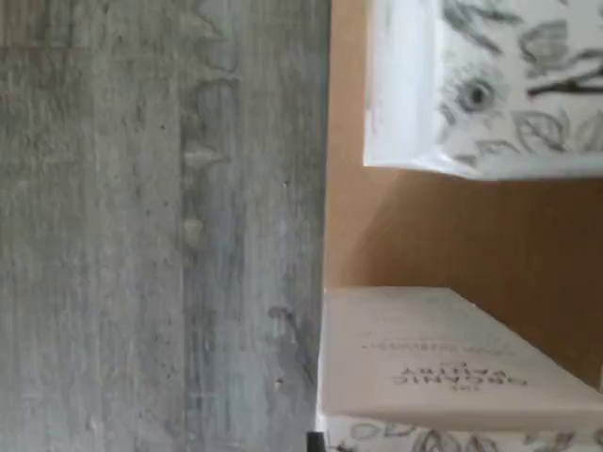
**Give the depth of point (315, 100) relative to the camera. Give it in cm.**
~36.6 cm

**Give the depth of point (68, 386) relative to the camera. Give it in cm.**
~38.5 cm

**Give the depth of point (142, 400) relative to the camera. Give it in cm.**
~38.7 cm

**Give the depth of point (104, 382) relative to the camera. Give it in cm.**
~38.5 cm

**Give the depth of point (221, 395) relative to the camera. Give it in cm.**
~38.8 cm

